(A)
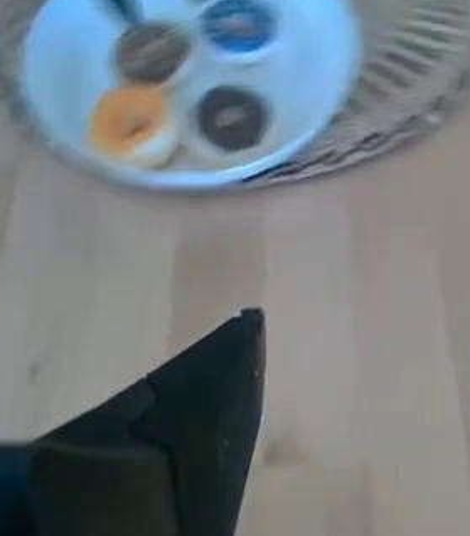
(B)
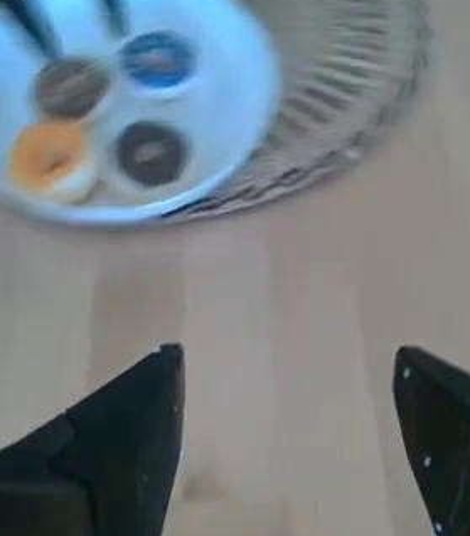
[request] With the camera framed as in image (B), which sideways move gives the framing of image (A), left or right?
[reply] Left
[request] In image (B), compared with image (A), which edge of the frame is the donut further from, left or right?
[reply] Right
